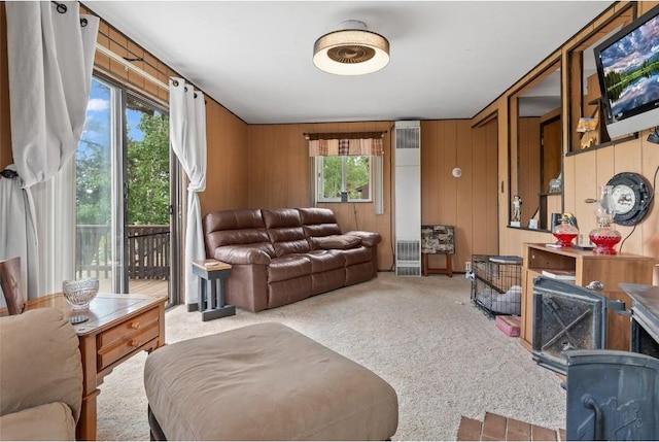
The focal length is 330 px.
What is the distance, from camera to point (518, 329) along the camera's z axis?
268 centimetres

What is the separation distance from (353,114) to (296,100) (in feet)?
3.56

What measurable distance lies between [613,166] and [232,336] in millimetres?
2674

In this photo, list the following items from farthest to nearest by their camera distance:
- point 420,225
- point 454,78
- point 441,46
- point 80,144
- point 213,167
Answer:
point 420,225, point 213,167, point 454,78, point 441,46, point 80,144

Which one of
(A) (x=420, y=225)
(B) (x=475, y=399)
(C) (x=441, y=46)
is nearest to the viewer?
(B) (x=475, y=399)

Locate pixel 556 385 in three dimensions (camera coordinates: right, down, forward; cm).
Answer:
(133, 97, 195)

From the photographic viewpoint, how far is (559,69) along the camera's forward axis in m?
3.14

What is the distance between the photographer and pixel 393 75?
138 inches

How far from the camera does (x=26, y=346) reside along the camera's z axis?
1004 millimetres

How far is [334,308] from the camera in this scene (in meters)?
3.50

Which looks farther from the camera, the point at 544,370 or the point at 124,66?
the point at 124,66

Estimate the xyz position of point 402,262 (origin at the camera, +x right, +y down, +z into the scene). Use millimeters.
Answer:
(1124, 638, 5156)

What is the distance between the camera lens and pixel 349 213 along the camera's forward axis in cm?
557

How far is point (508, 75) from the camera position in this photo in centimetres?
352

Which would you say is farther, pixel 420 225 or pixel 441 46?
pixel 420 225

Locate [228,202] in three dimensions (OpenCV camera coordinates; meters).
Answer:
(-1.46, -0.27, 4.78)

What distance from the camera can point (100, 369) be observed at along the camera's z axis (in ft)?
4.35

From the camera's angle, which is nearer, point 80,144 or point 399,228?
point 80,144

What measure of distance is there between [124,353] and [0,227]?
0.95 metres

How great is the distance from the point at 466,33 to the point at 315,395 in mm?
2808

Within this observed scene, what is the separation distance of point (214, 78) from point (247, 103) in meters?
0.93

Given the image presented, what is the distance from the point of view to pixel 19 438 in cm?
86

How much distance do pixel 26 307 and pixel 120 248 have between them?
49.8 inches
